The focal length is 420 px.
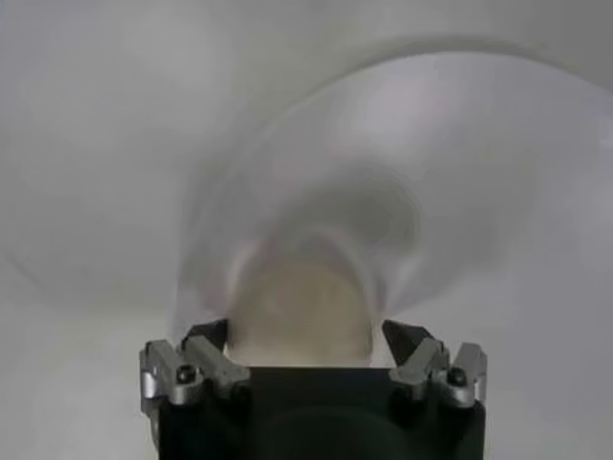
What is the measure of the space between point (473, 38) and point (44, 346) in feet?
1.043

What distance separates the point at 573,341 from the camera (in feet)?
0.801

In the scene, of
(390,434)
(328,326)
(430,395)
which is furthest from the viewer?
(328,326)

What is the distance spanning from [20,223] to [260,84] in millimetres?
167

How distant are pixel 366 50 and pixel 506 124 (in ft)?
0.300

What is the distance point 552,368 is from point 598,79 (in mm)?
173

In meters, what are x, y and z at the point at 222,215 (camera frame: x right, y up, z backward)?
(-0.046, 0.008, -0.225)

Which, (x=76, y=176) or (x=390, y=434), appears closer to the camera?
(x=390, y=434)

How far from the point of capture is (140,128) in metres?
0.246

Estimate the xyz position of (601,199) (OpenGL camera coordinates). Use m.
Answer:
(0.168, 0.017, -0.242)

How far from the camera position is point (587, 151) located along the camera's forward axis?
24.0 cm

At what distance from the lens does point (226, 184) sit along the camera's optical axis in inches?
8.70

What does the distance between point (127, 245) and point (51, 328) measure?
0.068m

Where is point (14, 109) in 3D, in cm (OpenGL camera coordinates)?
(-17.8, 7.3, -24.3)

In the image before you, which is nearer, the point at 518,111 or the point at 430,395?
the point at 430,395

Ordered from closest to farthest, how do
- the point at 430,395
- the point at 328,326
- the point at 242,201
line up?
the point at 430,395, the point at 242,201, the point at 328,326

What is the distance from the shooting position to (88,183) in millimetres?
243

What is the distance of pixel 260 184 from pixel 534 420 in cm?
20.9

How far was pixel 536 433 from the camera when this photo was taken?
0.244 meters

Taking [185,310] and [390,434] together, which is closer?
[390,434]

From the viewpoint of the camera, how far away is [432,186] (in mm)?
241

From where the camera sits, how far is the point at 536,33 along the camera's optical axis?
254mm

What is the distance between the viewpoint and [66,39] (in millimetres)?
246
